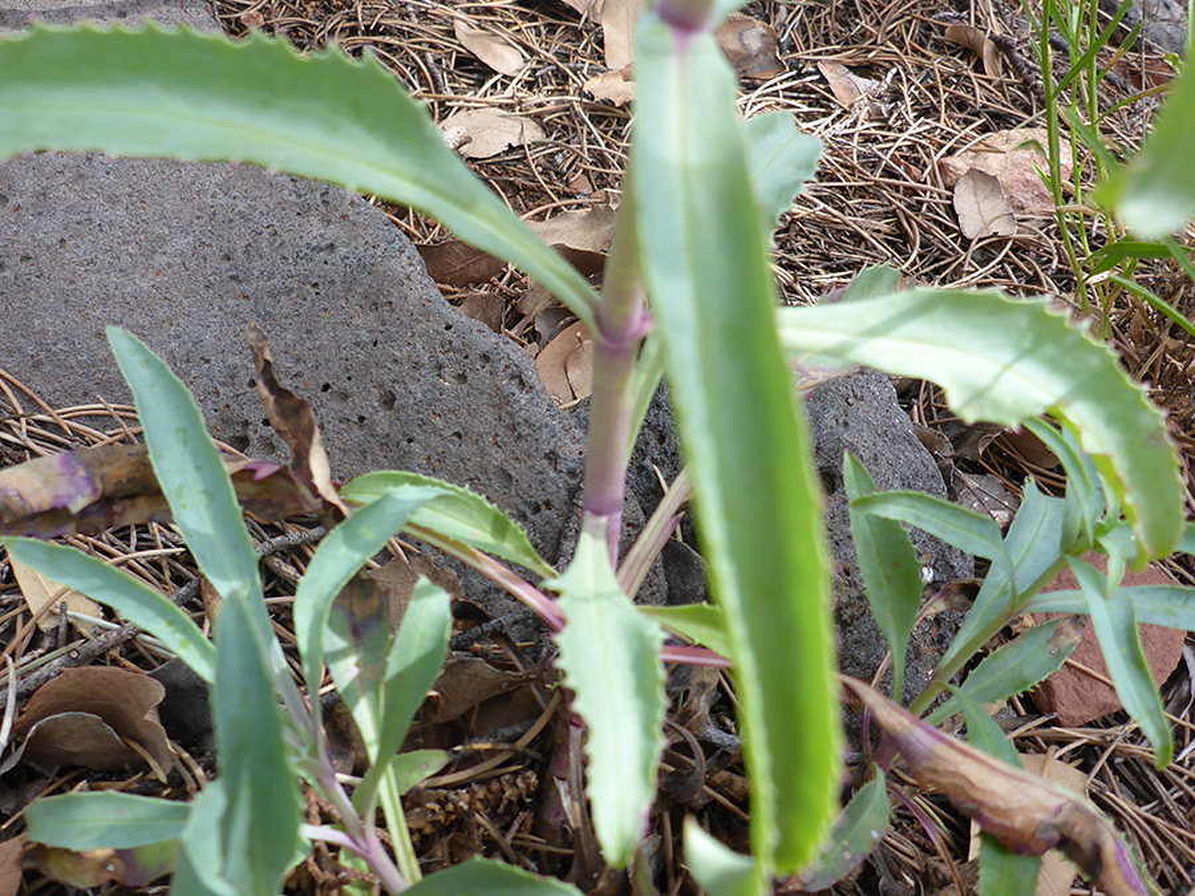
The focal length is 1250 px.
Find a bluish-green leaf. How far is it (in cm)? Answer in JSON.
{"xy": [737, 433], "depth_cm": 17.3}
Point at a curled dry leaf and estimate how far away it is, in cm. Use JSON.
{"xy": [294, 428], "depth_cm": 26.8}
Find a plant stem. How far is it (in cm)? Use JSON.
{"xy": [614, 377], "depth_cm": 25.2}
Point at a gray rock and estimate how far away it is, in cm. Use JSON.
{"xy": [890, 466], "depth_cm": 37.3}
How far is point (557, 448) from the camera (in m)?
0.36
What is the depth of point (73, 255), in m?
0.39
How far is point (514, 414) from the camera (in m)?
0.36
